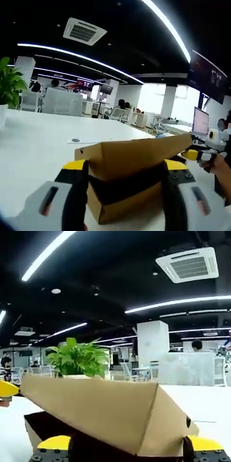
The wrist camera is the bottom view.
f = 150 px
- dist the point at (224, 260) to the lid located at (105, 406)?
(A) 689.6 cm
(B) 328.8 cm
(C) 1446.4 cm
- B
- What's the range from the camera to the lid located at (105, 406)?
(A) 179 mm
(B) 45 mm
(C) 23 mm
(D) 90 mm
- D
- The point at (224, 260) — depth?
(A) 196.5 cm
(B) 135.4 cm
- A
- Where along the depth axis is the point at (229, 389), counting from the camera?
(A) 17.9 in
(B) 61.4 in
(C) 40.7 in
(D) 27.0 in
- D
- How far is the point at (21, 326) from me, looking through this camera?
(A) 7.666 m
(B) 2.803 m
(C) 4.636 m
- C
